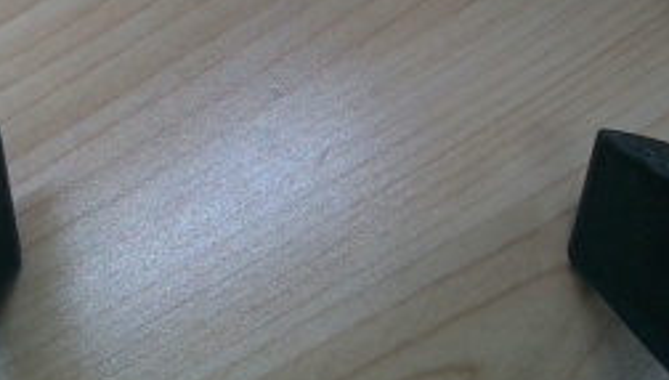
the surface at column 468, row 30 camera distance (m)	0.126
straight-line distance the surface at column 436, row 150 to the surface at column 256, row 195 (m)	0.036
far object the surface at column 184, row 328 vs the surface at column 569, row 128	surface at column 569, row 128
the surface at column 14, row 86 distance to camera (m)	0.104
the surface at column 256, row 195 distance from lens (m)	0.106
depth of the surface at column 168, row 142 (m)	0.107
